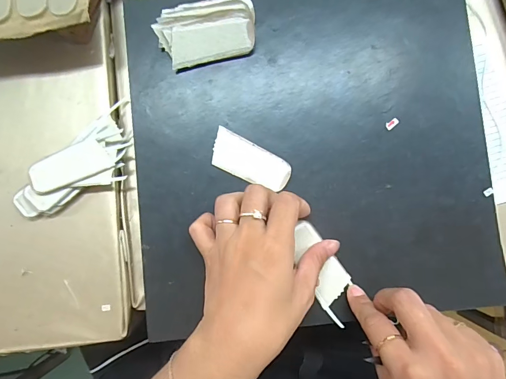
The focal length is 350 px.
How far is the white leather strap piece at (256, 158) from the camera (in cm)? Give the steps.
Edge pixels: (214, 144), (288, 181)
Actual size ≈ 7.1 cm
Size in pixels = sqrt((288 - 214)^2 + (181 - 144)^2) = 83 px
Distance from the camera = focal length * actual size / size in pixels = 350 * 7.1 / 83 = 29.9 cm
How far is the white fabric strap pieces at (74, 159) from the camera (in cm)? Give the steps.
Edge pixels: (22, 215), (131, 134)
Actual size ≈ 12.4 cm
Size in pixels = sqrt((131 - 22)^2 + (215 - 134)^2) = 136 px
Distance from the camera = focal length * actual size / size in pixels = 350 * 12.4 / 136 = 31.9 cm
